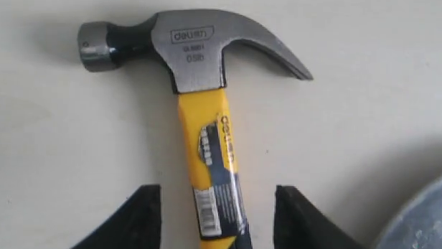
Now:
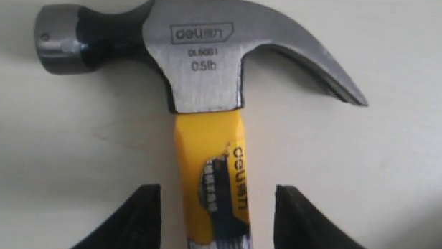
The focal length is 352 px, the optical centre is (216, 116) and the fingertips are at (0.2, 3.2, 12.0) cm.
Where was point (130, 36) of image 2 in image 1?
[143, 40]
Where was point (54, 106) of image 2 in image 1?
[90, 97]
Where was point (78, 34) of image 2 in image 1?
[107, 41]
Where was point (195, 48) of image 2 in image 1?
[188, 45]
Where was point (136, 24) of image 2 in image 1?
[146, 31]
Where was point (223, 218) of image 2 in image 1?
[217, 169]
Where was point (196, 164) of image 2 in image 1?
[194, 130]
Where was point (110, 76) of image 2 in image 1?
[129, 72]
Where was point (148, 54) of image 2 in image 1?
[156, 52]
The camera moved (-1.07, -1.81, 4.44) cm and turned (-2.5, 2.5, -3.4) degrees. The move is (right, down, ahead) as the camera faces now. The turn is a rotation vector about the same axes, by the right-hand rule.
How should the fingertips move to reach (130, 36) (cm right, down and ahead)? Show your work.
In image 1: (143, 40)
Lens distortion: small
Without the rotation = (143, 40) rotated by (2.5, -2.5, 3.4) degrees = (131, 18)
Parallax in y = 18 - 36 = -18 px
Pixels from centre = 18 - 116 = -98 px
Depth = (focal length * move down - pixels from centre * move ahead) / parallax = (352 * (-1.81) - (-98) * 4.44) / (-18) = (-637.12 - (-435.12)) / (-18) = -202 / (-18) = 11.2 cm
Right of the camera = (x - centre x) * depth / focal length = (130 - 216) * 11.2 / 352 = -2.7 cm
Down from the camera = (y - centre y) * depth / focal length = (36 - 116) * 11.2 / 352 = -2.5 cm
Offset = (right, down, depth) - fingertips = (-2.7, -2.5, 11.2) - (0.2, 3.2, 12.0) = (-2.9, -5.7, -0.8) cm
Between the fingers? no
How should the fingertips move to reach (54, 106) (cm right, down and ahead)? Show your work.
In image 1: (90, 97)
Lens distortion: small
Without the rotation = (90, 97) rotated by (2.5, -2.5, 3.4) degrees = (74, 73)
Parallax in y = 73 - 106 = -33 px
Pixels from centre = 73 - 116 = -43 px
Depth = (focal length * move down - pixels from centre * move ahead) / parallax = (352 * (-1.81) - (-43) * 4.44) / (-33) = (-637.12 - (-190.92)) / (-33) = -446.2 / (-33) = 13.5 cm
Right of the camera = (x - centre x) * depth / focal length = (54 - 216) * 13.5 / 352 = -6.2 cm
Down from the camera = (y - centre y) * depth / focal length = (106 - 116) * 13.5 / 352 = -0.4 cm
Offset = (right, down, depth) - fingertips = (-6.2, -0.4, 13.5) - (0.2, 3.2, 12.0) = (-6.4, -3.6, 1.5) cm
Between the fingers? no
